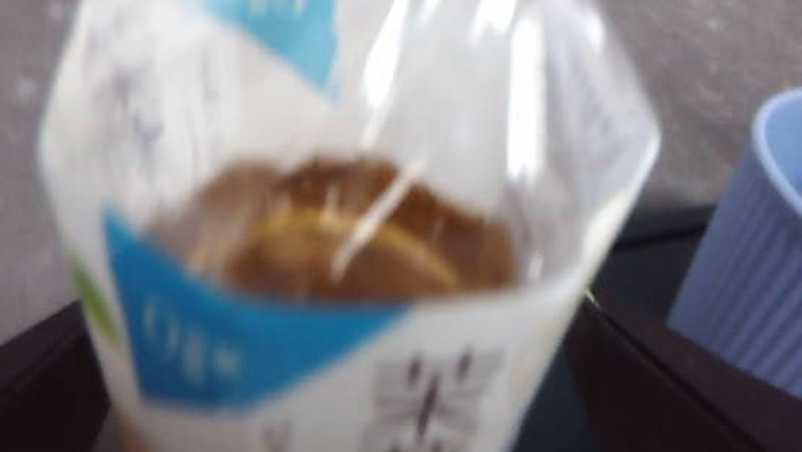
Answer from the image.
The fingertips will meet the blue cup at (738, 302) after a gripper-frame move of 101 millimetres to the right, 30 millimetres down and 42 millimetres forward.
